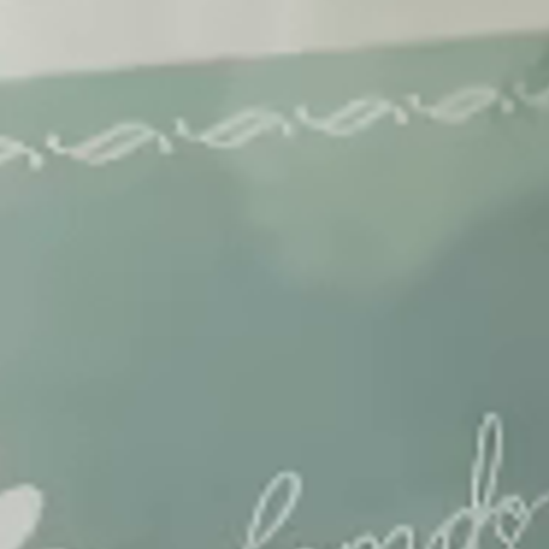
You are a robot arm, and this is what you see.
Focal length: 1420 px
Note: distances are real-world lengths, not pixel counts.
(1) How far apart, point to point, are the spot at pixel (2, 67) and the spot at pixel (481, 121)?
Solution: 0.135 meters
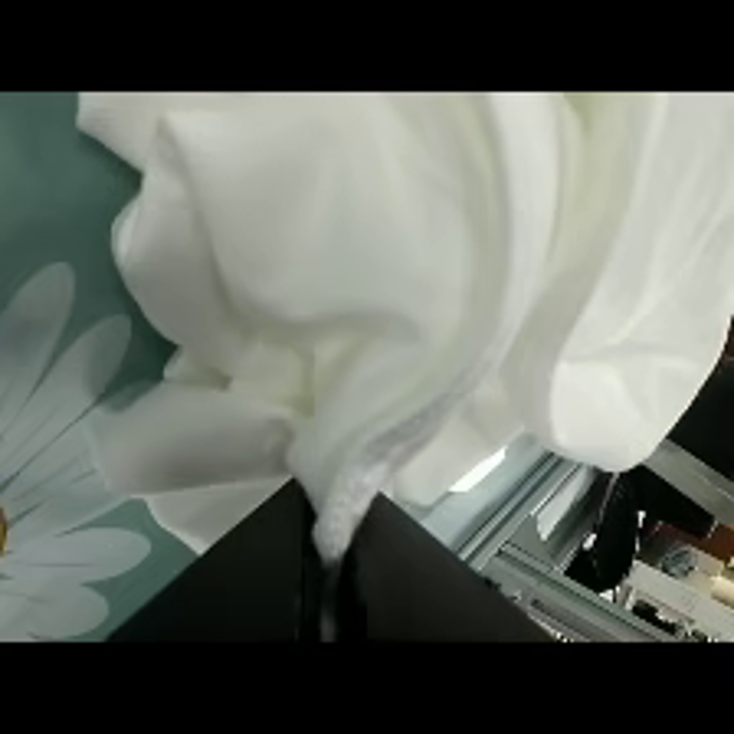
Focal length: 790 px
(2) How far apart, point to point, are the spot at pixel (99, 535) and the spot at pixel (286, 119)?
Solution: 0.105 meters
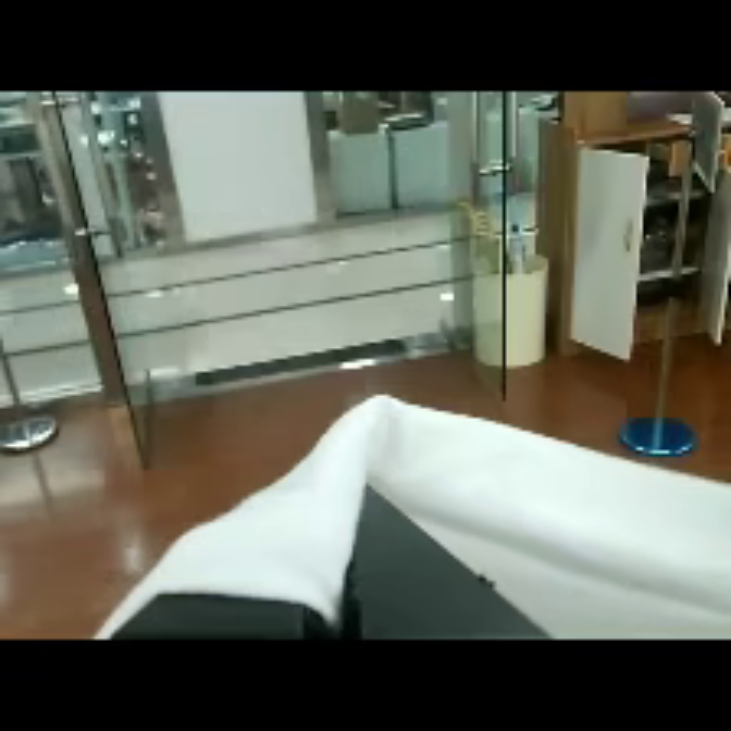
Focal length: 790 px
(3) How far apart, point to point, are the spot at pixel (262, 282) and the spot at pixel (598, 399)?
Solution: 1.140 meters
